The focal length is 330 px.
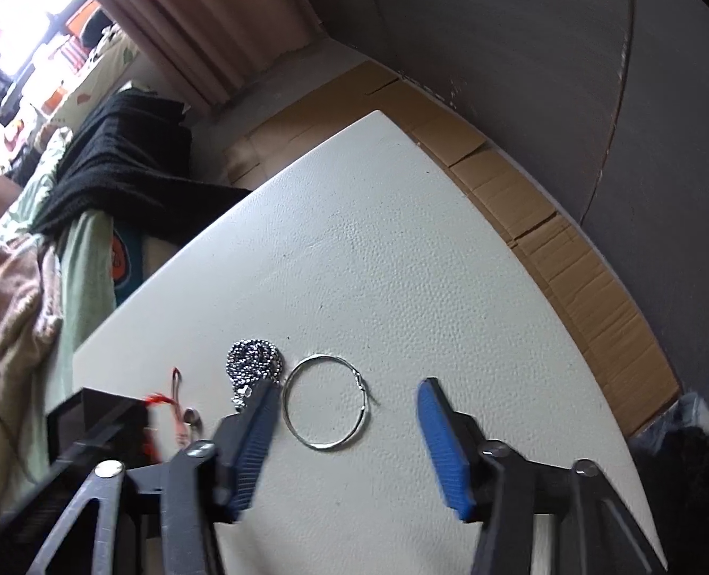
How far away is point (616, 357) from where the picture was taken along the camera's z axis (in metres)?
0.435

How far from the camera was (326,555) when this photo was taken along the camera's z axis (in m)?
0.126

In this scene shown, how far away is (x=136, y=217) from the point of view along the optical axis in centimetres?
57.0

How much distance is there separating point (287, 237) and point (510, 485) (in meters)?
0.189

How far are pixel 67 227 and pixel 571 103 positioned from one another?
924 millimetres

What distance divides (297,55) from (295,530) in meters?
1.606

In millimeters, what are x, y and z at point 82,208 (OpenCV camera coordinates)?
(-527, -163, 461)

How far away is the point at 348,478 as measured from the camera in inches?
5.55

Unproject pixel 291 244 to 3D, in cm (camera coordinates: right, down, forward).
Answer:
(-4.0, -2.8, 20.7)

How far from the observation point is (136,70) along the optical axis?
94.4 cm

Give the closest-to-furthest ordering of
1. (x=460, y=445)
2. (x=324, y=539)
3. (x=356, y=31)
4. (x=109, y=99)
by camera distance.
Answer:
(x=460, y=445) < (x=324, y=539) < (x=109, y=99) < (x=356, y=31)

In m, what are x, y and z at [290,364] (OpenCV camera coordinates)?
(-0.035, 0.043, 0.176)

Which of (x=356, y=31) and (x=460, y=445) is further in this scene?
(x=356, y=31)

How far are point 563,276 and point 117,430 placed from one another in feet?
2.167

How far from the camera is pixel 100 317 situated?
1.245 ft

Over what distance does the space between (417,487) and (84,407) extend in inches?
8.54

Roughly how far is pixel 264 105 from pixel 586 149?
3.782 ft

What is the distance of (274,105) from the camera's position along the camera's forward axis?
3.648 ft

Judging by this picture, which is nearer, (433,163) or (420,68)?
(433,163)

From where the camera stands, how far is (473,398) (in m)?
0.134

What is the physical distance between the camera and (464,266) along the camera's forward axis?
15.8cm

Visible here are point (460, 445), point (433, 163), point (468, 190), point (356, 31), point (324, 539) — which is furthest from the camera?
point (356, 31)

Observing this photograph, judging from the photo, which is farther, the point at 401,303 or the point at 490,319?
the point at 401,303
